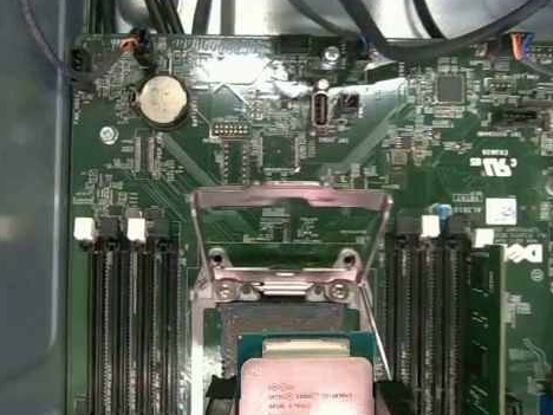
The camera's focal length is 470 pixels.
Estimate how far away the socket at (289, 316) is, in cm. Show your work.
Real span: about 4.9 cm
Edge pixels: (220, 341), (330, 303)
Apparent span = sqrt((330 - 220)^2 + (341 - 303)^2) = 116 px
Depth = focal length * real span / apparent span = 470 * 4.9 / 116 = 19.9 cm
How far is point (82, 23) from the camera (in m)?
0.211
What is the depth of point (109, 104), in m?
0.200
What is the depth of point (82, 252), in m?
0.196
